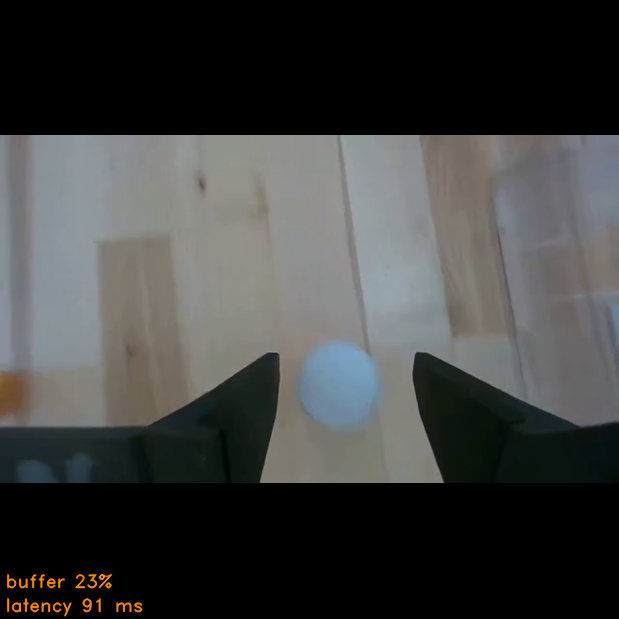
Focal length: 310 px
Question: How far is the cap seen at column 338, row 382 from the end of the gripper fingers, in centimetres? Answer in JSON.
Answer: {"value_cm": 1.0}

